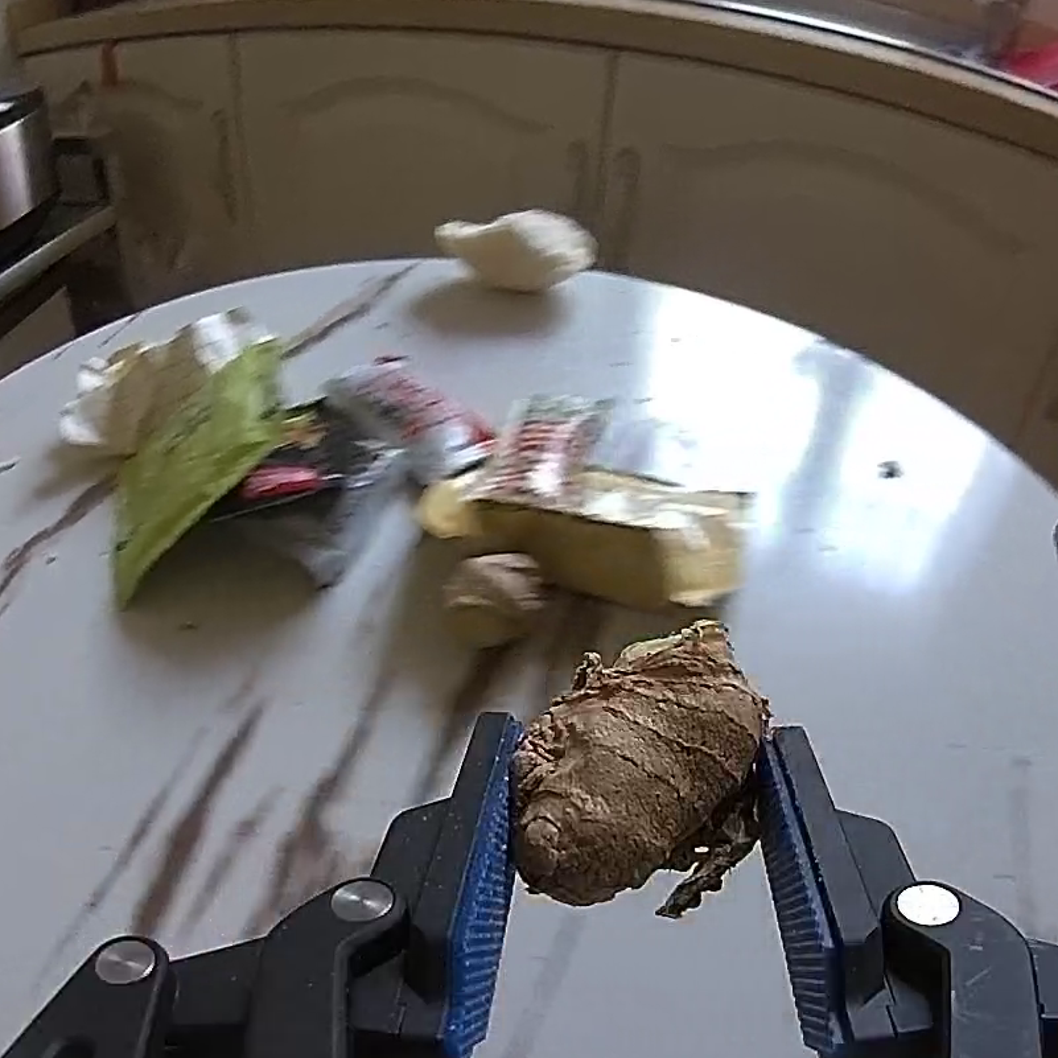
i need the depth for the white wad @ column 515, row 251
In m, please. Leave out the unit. 0.395
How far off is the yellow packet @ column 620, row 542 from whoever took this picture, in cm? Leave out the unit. 25.8
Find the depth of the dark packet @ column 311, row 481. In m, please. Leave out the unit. 0.268
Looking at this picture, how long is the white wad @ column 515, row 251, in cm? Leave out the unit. 6.9
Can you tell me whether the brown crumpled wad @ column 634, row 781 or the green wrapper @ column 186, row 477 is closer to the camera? brown crumpled wad
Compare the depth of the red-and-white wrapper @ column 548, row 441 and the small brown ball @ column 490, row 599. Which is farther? red-and-white wrapper
